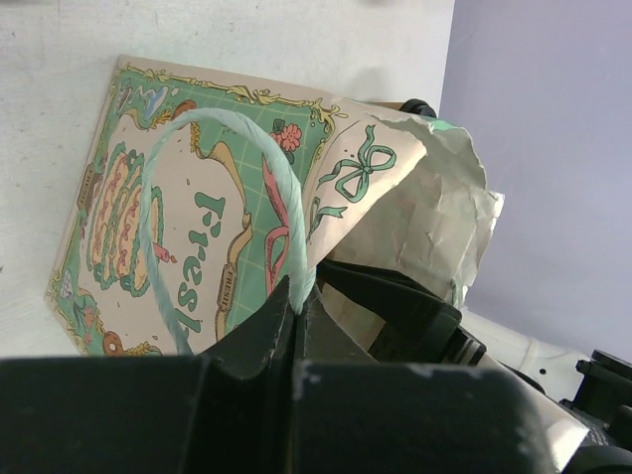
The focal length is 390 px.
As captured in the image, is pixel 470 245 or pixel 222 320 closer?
pixel 222 320

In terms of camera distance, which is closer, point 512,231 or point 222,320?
point 222,320

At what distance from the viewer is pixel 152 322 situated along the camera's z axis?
21.5 cm

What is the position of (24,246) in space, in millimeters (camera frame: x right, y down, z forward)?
(-223, 8, 293)

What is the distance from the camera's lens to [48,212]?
0.297m

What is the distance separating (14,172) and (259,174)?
214 mm

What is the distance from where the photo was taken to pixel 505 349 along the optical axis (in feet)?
1.461

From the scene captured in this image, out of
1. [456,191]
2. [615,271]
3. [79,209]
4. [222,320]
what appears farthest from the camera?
[615,271]

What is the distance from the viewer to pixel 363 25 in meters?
0.478

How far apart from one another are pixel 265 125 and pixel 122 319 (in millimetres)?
150

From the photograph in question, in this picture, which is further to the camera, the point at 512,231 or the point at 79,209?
the point at 512,231

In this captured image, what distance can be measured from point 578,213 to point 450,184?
1.786 ft

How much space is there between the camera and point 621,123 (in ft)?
1.839

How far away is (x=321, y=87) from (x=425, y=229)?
0.293 metres

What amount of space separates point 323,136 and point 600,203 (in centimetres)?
63.3

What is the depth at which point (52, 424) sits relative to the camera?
0.098 feet

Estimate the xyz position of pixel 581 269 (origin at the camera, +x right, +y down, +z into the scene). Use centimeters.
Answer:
(45.2, 5.6, 66.0)

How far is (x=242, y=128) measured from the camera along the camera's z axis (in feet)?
0.596

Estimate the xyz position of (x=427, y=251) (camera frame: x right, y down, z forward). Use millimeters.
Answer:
(67, 9, 234)

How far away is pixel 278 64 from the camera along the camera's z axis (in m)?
0.408

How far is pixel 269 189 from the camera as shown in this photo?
17.0cm

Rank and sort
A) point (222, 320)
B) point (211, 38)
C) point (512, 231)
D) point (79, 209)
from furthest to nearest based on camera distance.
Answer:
point (512, 231) > point (211, 38) > point (79, 209) > point (222, 320)

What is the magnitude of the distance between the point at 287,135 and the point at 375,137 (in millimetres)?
43
